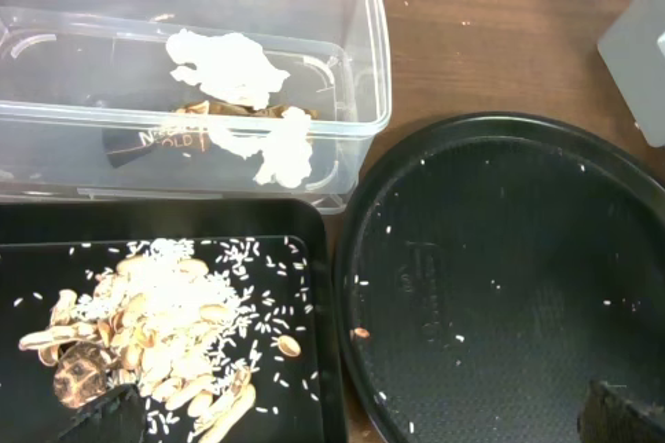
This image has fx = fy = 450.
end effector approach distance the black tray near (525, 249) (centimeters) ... 27.6
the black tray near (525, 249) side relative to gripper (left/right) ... right
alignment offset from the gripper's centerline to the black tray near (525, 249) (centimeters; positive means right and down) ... [13.8, 9.9]
